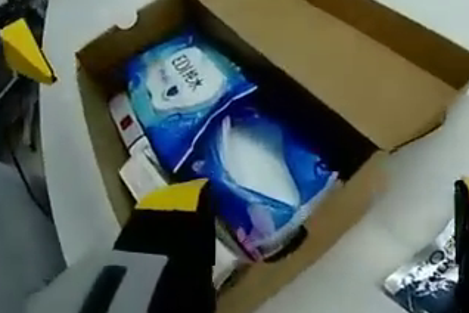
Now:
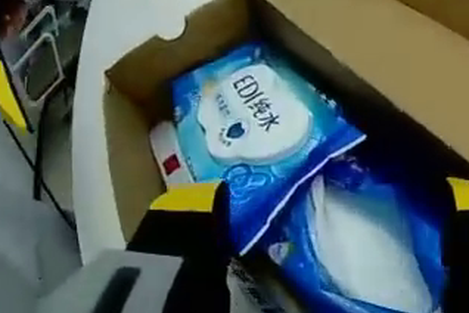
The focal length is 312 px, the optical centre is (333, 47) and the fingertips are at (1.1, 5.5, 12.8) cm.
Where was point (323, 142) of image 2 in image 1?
[230, 92]
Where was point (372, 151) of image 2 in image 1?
[266, 100]
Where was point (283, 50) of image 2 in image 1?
[210, 37]
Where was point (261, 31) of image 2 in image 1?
[195, 22]
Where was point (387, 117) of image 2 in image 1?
[277, 78]
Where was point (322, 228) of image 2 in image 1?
[227, 147]
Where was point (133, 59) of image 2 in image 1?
[97, 44]
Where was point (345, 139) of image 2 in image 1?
[244, 89]
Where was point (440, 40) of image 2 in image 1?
[326, 27]
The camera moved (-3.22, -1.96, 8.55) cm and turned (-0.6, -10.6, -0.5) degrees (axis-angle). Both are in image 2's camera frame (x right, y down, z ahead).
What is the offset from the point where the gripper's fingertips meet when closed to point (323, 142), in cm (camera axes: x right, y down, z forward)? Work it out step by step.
In image 1: (230, 92)
Lens distortion: small
Corrected for the turn = (230, 92) rotated by (0.6, 10.6, 0.5) degrees = (291, 86)
Parallax in y = 86 - 142 = -56 px
Pixels from centre = 86 - 47 = 39 px
Depth = (focal length · move down - pixels from centre · move ahead) / parallax = (312 · (-1.96) - 39 · 8.55) / (-56) = (-611.52 - 333.45) / (-56) = -944.97 / (-56) = 16.9 cm
Right of the camera ≈ -0.5 cm
Down from the camera ≈ 5.3 cm
From the fingertips = (right, down, depth) - fingertips = (-0.5, 5.3, 16.9) - (1.1, 5.5, 12.8) = (-1.6, -0.2, 4.1) cm
Between the fingers? no
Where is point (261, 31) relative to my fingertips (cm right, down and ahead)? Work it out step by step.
In image 1: (195, 22)
Lens distortion: too large to triangulate
Depth by eye ≈ 27.8 cm
Right of the camera = (x - centre x) · depth / focal length = (261 - 333) · 27.8 / 312 = -6.4 cm
Down from the camera = (y - centre y) · depth / focal length = (31 - 47) · 27.8 / 312 = -1.4 cm
From the fingertips = (right, down, depth) - fingertips = (-6.4, -1.4, 27.8) - (1.1, 5.5, 12.8) = (-7.5, -6.9, 15.0) cm
Between the fingers? no
